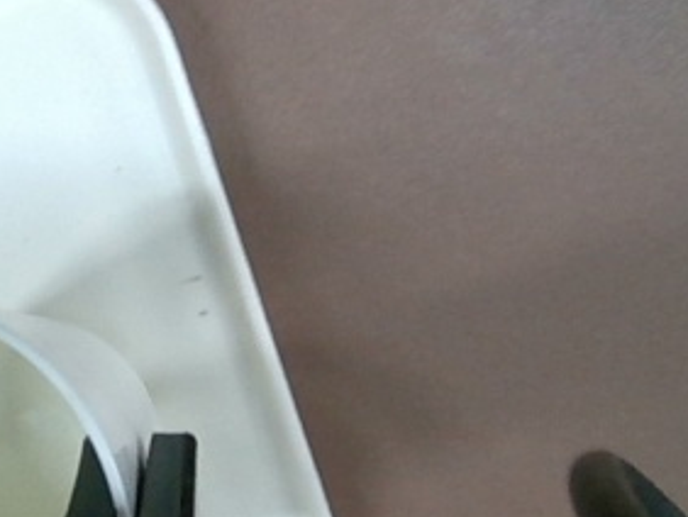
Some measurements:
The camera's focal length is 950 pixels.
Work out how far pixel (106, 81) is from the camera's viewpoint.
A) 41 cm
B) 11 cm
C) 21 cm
C
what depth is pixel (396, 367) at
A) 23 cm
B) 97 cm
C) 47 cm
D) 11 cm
A
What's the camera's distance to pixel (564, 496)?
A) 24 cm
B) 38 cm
A
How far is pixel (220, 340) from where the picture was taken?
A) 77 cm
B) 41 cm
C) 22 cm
C
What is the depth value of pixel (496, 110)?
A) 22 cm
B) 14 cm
A
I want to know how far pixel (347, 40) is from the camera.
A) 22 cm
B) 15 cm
A
